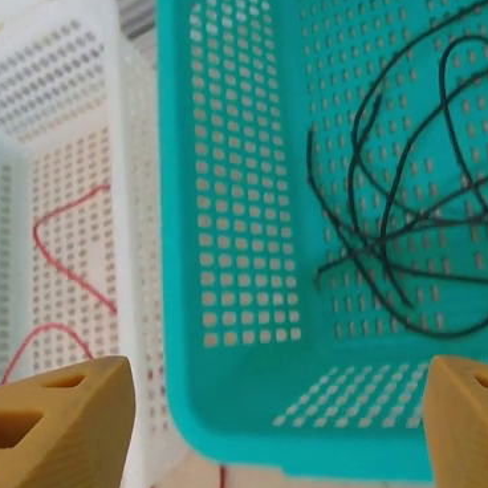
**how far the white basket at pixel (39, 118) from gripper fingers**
approximately 448 millimetres

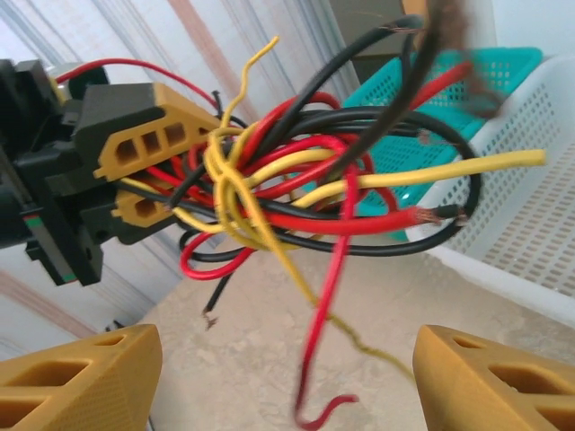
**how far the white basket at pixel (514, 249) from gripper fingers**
approximately 411 millimetres

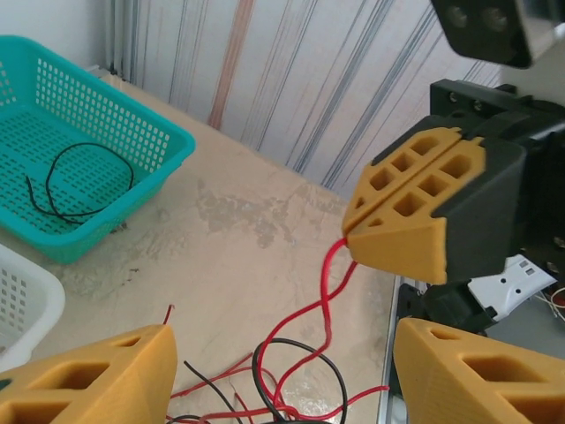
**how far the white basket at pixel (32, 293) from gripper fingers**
approximately 325 millimetres

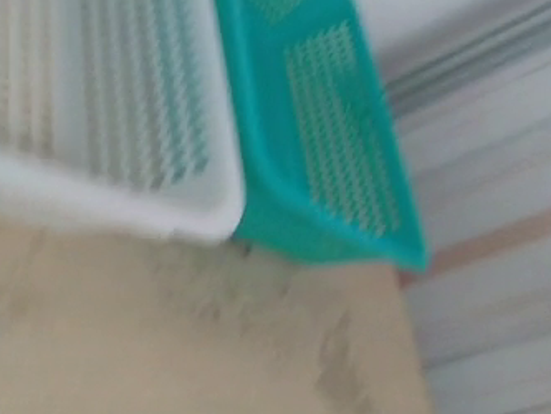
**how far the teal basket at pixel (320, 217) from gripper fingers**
approximately 337 millimetres

